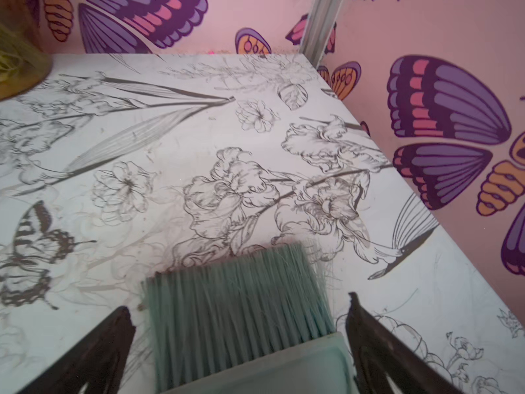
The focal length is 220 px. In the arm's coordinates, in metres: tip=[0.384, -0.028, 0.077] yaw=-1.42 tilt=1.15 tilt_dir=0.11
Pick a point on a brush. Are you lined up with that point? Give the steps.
Brush: at (235, 299)
Going straight down, the gripper lands at: (230, 340)
Gap right in the image ≈ 0.002 m
Gap up in the image ≈ 0.023 m
Image right, in the arm's axes = (cos(yaw), sin(yaw)) = (cos(-1.42), sin(-1.42)) = (0.150, -0.989)
Image up, in the arm's axes = (-sin(yaw), cos(yaw)) = (0.989, 0.150)
Move = gap right × image right + gap up × image up = 0.002 × (0.150, -0.989) + 0.023 × (0.989, 0.150) = (0.023, 0.001) m
New position = tip + move = (0.384, -0.028) + (0.023, 0.001) = (0.407, -0.027) m
Length of the move = √(0.023² + 0.001²) = 0.023 m
Lined up (within 0.02 m)? 0.023 ≥ 0.02, so no
